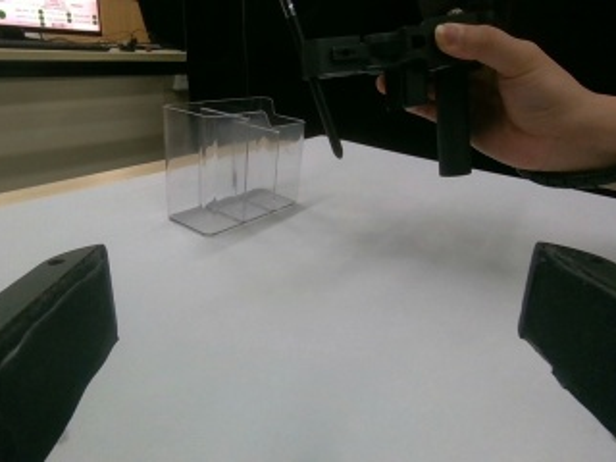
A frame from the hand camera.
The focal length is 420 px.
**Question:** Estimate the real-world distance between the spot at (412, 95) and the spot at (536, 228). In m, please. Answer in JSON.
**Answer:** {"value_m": 0.245}

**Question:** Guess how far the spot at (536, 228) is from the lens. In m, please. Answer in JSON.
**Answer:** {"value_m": 0.452}

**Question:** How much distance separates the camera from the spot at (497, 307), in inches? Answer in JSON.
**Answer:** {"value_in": 12.0}

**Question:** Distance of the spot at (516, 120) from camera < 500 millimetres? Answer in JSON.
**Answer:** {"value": true}

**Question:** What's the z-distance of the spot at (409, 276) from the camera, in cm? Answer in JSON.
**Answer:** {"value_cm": 32.9}

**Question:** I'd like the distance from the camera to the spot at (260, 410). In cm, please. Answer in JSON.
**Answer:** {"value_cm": 19.6}

